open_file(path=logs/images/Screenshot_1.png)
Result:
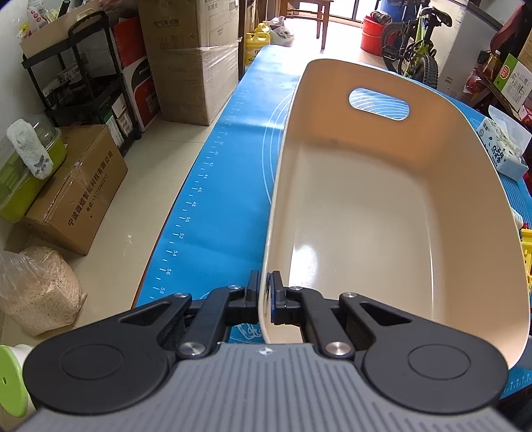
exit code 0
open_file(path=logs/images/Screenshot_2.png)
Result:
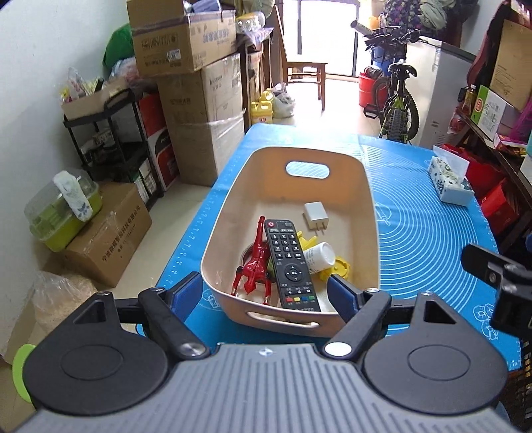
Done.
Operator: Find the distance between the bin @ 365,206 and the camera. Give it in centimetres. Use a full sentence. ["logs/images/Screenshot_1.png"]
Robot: The bin @ 365,206 sits 27.1 centimeters from the camera.
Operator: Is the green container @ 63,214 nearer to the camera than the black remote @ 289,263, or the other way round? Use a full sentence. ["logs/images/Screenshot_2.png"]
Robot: Depth-wise, of the black remote @ 289,263 and the green container @ 63,214, the nearer is the black remote.
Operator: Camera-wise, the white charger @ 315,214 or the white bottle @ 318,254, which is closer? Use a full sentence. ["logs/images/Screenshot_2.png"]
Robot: Between the white charger @ 315,214 and the white bottle @ 318,254, the lens is nearest to the white bottle.
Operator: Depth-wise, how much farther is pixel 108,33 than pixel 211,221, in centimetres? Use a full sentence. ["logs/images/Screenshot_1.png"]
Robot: The range offset of pixel 108,33 beyond pixel 211,221 is 28.4 centimeters.
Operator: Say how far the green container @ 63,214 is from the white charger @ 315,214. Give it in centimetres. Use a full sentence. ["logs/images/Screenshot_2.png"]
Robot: Measured point to point, the green container @ 63,214 and the white charger @ 315,214 are 88.1 centimeters apart.
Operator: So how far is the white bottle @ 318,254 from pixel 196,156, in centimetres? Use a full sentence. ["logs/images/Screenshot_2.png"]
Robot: The estimated distance from pixel 196,156 to the white bottle @ 318,254 is 100.3 centimeters.
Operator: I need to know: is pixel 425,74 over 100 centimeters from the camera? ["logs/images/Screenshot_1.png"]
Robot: no
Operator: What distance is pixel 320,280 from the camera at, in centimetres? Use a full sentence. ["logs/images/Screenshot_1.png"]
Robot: From where the picture was taken, pixel 320,280 is about 22.4 centimeters away.
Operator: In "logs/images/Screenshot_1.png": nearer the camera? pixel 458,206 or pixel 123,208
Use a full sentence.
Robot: Comparing pixel 458,206 and pixel 123,208, the smaller distance from the camera belongs to pixel 458,206.
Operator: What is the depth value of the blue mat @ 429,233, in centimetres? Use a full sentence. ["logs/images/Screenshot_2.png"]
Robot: The depth of the blue mat @ 429,233 is 43.6 centimeters.
